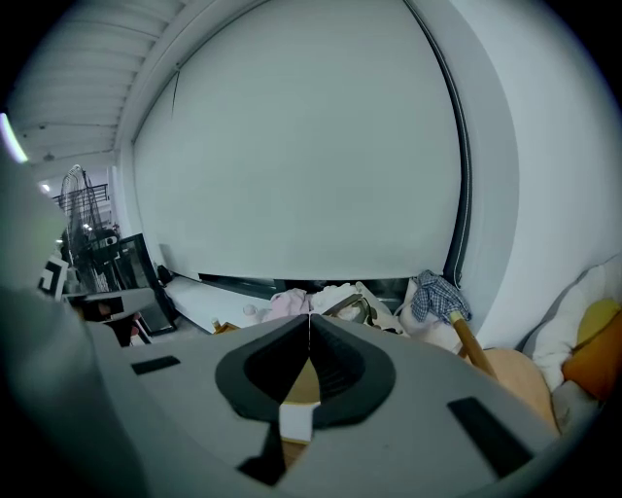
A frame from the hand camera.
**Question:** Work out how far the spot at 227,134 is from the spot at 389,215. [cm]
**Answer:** 84.6 centimetres

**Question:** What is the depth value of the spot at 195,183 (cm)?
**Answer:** 69.6 centimetres

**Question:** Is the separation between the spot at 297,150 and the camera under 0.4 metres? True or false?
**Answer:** false

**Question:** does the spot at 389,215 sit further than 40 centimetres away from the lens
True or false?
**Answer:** true

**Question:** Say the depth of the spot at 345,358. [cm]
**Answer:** 6.6 centimetres

